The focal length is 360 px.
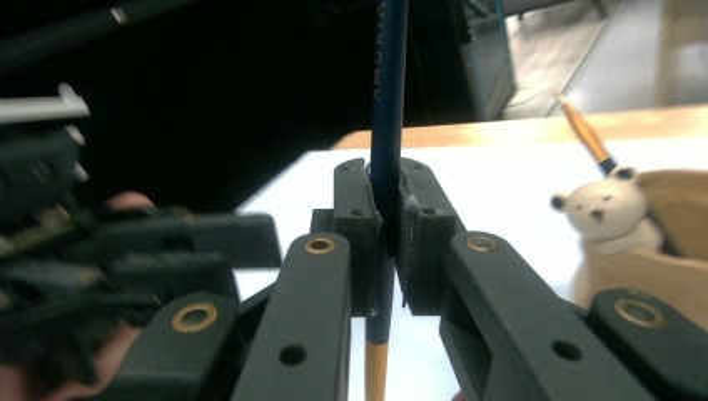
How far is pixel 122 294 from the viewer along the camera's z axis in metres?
0.11

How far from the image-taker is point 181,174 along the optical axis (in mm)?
1110

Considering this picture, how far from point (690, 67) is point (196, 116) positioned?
206.6cm

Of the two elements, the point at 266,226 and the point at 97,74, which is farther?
the point at 97,74

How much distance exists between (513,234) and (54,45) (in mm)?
1078

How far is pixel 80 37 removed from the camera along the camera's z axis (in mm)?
888

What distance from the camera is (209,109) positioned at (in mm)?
1168

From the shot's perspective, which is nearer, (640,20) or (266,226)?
(266,226)

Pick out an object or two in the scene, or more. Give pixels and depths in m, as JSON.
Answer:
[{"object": "barrel", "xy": [388, 76], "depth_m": 0.091}]

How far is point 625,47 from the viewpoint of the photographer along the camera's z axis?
2115 millimetres

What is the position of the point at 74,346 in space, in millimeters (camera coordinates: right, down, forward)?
(-91, 48, 118)

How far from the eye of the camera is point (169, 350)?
0.05 metres

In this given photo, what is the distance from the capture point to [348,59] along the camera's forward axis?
1410 mm

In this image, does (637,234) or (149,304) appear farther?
(637,234)

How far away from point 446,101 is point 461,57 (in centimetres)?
17.4

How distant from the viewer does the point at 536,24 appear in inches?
124.32

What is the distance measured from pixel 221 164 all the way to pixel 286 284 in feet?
4.03

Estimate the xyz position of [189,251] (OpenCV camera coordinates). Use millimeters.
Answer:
(-71, 22, 158)
